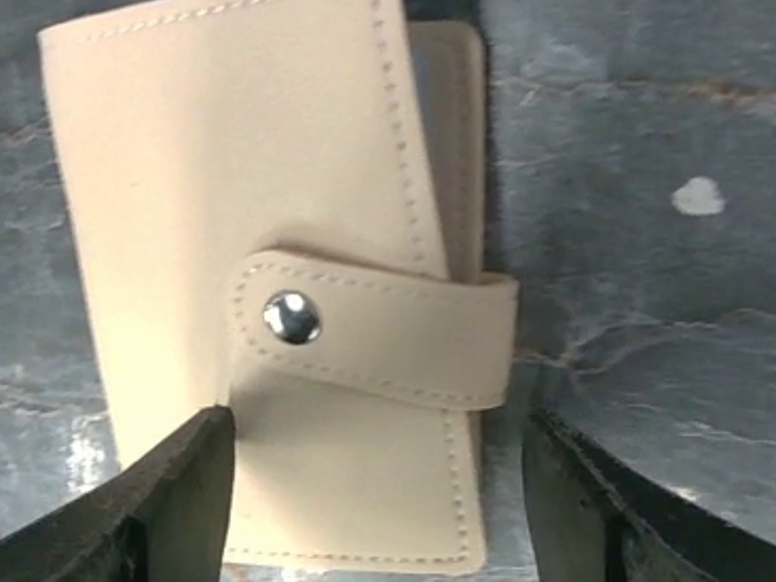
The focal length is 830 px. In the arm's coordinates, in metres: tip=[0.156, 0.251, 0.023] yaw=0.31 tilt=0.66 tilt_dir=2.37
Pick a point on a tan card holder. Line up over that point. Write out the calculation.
Tan card holder: pixel (275, 227)
Spot straight below the gripper: (375, 428)
Gap right in the image ≈ -0.014 m
Gap up in the image ≈ 0.037 m
Image right, in the arm's axes = (cos(yaw), sin(yaw)) = (cos(0.31), sin(0.31)) = (0.952, 0.305)
Image up, in the arm's axes = (-sin(yaw), cos(yaw)) = (-0.305, 0.952)
Move = gap right · image right + gap up · image up = -0.014 · (0.952, 0.305) + 0.037 · (-0.305, 0.952) = (-0.025, 0.031) m
Target = tip + move = (0.156, 0.251) + (-0.025, 0.031) = (0.131, 0.282) m
Distance to move = √((-0.025)² + 0.031²) = 0.040 m
Lined up to begin with (within 0.02 m)? 0.040 ≥ 0.02, so no
